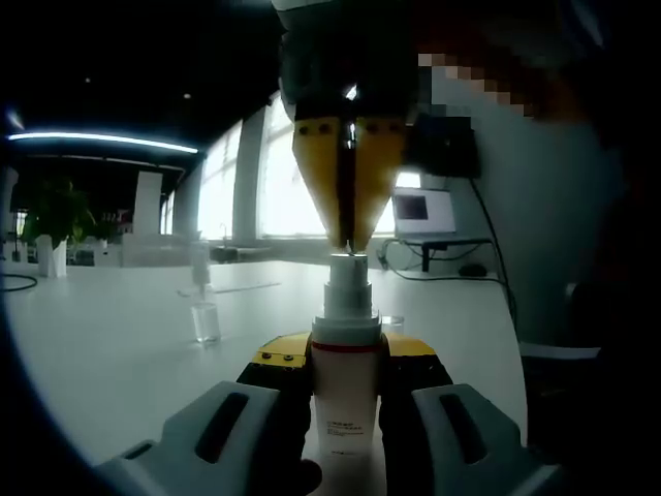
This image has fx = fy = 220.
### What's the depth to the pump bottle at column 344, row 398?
7.9 cm from the camera.

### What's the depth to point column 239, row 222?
256.5 cm from the camera.

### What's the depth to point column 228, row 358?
18.7 cm from the camera.

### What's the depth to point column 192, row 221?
367.7 cm from the camera.

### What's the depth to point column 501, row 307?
29.8 cm from the camera.

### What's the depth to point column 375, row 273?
86.4 cm from the camera.

